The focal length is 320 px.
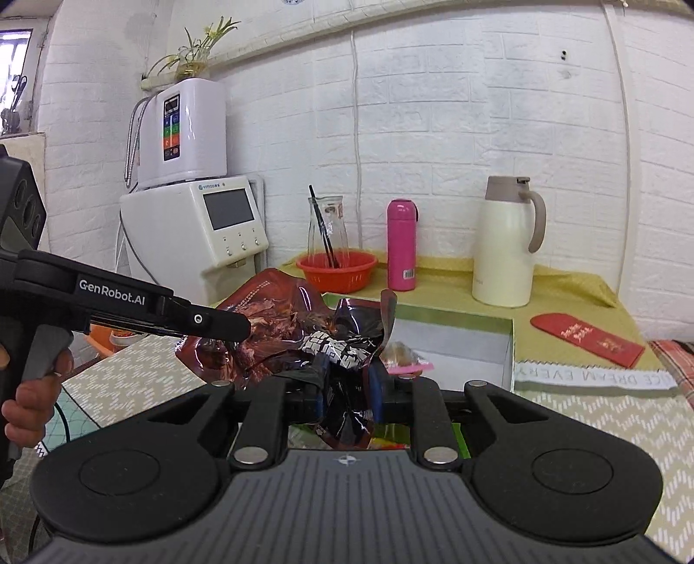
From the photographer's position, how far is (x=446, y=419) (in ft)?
0.229

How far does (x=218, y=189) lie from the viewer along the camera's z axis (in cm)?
75.4

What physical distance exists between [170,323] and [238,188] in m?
0.767

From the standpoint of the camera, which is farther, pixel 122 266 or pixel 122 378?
pixel 122 266

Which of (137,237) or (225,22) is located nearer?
(225,22)

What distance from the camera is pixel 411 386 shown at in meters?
0.092

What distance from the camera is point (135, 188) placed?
0.859m

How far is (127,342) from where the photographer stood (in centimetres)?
66.2

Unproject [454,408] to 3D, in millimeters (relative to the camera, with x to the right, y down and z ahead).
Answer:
(30, 36, 82)

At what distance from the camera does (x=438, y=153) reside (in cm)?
67.5

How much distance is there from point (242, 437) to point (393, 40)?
84.6 cm

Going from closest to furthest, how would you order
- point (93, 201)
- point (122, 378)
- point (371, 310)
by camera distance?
point (371, 310) < point (122, 378) < point (93, 201)

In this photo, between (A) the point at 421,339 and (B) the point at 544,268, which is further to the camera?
(B) the point at 544,268

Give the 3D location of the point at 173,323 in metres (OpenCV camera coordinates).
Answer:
(-0.082, 0.020, 0.136)

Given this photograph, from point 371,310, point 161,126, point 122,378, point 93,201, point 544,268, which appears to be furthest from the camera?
point 93,201

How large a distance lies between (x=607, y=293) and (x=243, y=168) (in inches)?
40.37

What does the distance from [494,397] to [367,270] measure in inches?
24.36

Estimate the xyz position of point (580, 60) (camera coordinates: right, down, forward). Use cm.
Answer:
(53.1, -50.5, 45.7)

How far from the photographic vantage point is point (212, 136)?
2.426 feet

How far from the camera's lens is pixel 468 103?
0.610 meters

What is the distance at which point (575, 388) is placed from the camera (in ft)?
1.024

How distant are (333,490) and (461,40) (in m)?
0.829

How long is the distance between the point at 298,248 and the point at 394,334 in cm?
51.2
